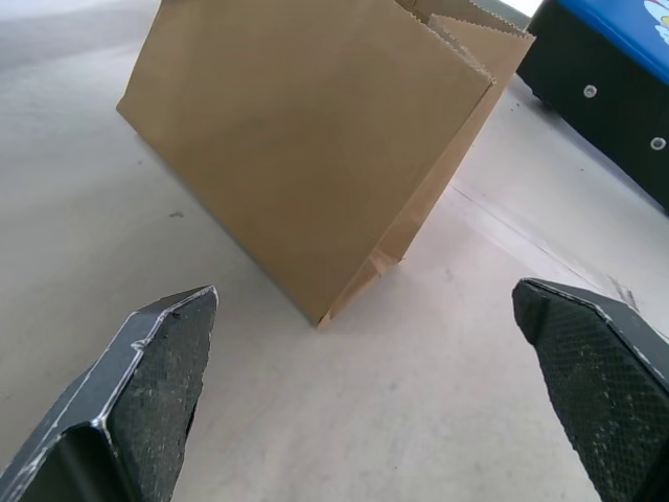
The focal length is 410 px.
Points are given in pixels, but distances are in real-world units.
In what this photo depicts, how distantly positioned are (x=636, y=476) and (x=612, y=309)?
27mm

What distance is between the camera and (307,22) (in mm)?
160

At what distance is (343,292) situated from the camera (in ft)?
0.55

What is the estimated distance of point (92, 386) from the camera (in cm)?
6.1

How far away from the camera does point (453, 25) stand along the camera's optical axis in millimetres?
136

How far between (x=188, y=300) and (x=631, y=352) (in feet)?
0.26

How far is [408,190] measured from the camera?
0.514 feet

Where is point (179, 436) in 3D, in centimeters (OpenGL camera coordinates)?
(-2.9, -3.6, -7.8)

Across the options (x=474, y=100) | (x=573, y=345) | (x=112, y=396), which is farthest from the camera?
(x=474, y=100)

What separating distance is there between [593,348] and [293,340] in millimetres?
125

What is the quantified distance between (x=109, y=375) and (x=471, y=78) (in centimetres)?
12.8

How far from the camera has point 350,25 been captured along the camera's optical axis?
0.15 metres

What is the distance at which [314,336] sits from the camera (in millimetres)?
184

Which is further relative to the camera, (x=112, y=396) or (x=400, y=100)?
(x=400, y=100)

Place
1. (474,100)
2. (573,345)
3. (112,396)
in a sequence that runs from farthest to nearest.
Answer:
(474,100)
(573,345)
(112,396)

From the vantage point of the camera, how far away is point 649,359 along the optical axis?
0.06 m

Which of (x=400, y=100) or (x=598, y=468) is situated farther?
(x=400, y=100)

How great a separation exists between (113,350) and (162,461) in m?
0.02

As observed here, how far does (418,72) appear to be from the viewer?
0.475 ft

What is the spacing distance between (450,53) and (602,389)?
10.6 centimetres

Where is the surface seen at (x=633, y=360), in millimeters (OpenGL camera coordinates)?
(48, -17, -64)

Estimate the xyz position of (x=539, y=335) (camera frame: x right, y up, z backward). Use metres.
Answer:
(0.048, -0.019, -0.094)

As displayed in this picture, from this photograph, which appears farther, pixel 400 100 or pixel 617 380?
pixel 400 100
